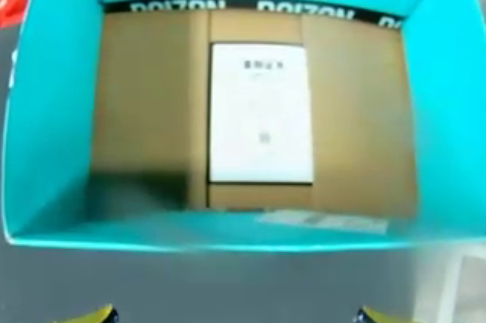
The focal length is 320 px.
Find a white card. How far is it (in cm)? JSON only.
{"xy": [261, 144], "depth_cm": 34.6}
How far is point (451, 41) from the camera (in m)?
0.248
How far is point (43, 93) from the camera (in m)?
0.233
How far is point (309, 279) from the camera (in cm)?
34.9
